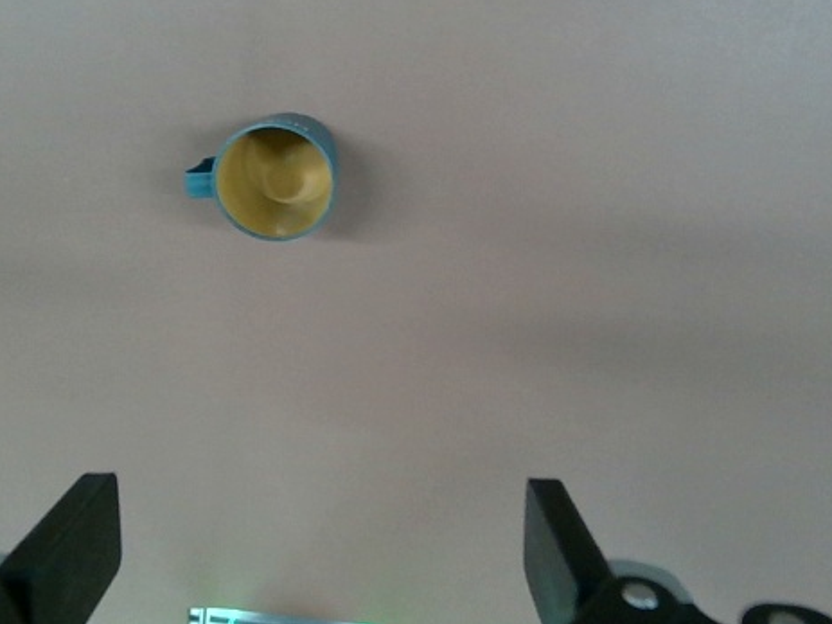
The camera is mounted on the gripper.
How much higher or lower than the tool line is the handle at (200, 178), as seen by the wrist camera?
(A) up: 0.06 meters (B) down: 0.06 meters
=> A
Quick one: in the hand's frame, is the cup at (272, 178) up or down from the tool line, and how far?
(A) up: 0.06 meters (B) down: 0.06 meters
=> A
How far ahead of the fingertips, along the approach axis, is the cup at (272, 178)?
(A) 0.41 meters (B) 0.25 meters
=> A
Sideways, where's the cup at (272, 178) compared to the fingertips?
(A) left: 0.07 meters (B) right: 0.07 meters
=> A
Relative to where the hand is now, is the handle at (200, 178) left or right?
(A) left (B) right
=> A
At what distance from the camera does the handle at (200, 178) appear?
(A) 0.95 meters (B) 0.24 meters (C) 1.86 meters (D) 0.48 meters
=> D
